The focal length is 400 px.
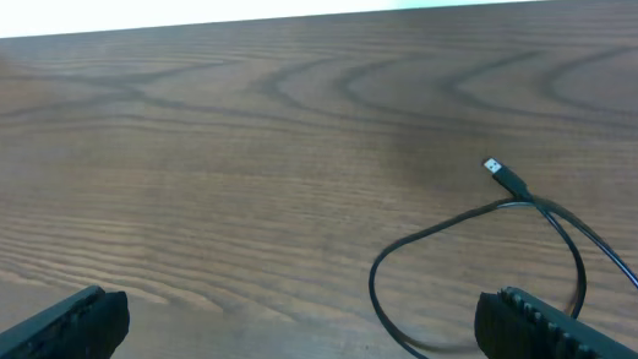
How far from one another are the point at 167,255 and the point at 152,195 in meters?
0.074

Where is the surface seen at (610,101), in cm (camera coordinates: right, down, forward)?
(27.2, -7.3, 37.7)

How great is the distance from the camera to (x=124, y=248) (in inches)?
17.00

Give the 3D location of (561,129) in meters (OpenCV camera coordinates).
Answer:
(0.227, -0.047, 0.377)

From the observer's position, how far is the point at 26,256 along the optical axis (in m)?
0.454

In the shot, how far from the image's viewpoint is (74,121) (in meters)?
0.507

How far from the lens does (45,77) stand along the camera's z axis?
545 mm

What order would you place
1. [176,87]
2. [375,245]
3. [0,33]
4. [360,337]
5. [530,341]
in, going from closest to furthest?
[530,341]
[360,337]
[375,245]
[176,87]
[0,33]

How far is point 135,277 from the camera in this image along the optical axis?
0.418 m

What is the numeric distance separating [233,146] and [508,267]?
11.77 inches

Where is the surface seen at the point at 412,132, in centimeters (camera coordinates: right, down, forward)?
(9.4, -4.7, 40.7)

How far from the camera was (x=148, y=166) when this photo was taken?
1.509ft

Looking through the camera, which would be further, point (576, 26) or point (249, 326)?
point (576, 26)

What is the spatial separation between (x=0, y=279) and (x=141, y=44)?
338mm

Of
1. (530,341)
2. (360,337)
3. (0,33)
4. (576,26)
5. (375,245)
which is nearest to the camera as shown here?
(530,341)

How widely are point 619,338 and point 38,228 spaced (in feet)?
1.942

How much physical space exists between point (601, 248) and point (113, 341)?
378 mm

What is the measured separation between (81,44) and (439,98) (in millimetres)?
499

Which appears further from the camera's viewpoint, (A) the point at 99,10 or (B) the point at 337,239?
(A) the point at 99,10

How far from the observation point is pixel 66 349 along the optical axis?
0.231 ft

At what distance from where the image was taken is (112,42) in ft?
1.771

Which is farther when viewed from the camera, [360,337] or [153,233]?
[153,233]

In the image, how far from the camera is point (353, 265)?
37.6 cm
